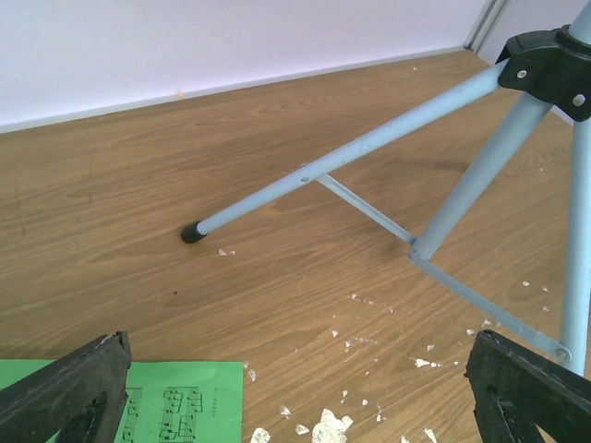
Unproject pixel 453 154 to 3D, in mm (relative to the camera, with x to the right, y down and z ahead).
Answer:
(232, -103, 524)

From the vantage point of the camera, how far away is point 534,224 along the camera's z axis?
462mm

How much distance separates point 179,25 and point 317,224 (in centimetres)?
31.3

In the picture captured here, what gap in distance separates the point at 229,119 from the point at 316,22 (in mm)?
216

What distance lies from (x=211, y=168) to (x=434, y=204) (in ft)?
0.922

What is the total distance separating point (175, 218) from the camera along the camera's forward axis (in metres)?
0.389

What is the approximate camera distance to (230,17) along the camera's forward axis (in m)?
0.485

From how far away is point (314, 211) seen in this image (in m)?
0.422

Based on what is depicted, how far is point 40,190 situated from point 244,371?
0.958 ft

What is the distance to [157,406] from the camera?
28.1cm

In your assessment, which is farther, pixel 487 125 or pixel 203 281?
pixel 487 125

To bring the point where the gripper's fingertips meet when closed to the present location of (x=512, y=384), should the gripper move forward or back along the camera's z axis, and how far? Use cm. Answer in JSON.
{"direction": "back", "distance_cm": 2.0}

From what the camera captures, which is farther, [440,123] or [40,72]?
[440,123]

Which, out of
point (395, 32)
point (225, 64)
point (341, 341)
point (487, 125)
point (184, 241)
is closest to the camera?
point (341, 341)

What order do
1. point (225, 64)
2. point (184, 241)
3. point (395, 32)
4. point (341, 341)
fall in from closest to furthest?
point (341, 341) → point (184, 241) → point (225, 64) → point (395, 32)

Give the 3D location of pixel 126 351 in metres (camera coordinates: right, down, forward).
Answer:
(-0.045, 0.033, 0.095)

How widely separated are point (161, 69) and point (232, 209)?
29.0 cm

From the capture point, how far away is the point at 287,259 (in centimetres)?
37.8

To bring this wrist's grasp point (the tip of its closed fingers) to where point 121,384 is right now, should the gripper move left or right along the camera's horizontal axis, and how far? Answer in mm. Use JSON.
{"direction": "left", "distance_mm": 45}

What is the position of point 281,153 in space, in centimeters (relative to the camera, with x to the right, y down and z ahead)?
(-1.7, -9.3, 47.1)

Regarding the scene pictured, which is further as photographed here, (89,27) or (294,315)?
(89,27)

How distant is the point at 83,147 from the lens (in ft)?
1.411

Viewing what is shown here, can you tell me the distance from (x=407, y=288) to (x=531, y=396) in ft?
1.050

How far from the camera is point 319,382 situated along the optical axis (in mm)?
311

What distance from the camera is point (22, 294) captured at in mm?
318

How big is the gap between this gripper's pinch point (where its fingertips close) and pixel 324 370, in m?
0.242

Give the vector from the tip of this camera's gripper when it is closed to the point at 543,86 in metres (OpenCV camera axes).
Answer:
(0.135, -0.110, 0.100)
